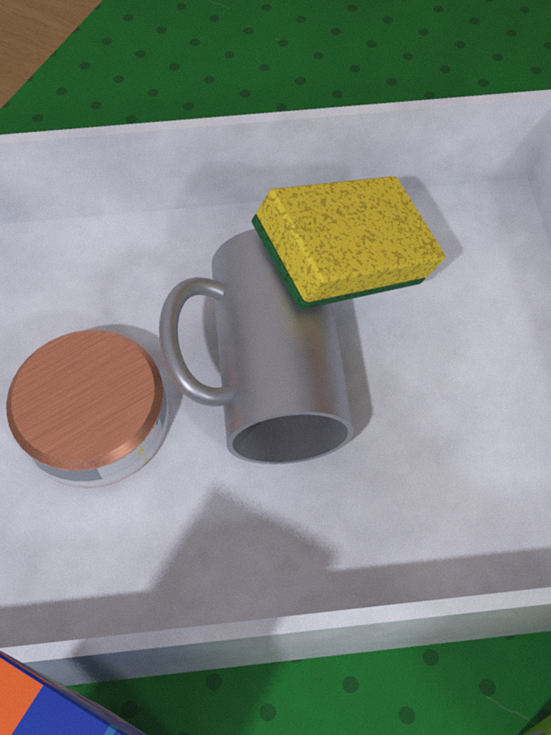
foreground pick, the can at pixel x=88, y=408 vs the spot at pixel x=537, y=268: The can at pixel x=88, y=408
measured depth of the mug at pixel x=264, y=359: 0.41 m
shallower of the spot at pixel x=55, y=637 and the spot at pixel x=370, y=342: The spot at pixel x=55, y=637
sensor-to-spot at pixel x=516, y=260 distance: 0.52 m
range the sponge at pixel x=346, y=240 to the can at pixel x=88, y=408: 0.16 m
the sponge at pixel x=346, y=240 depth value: 0.42 m
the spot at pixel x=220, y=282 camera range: 0.45 m
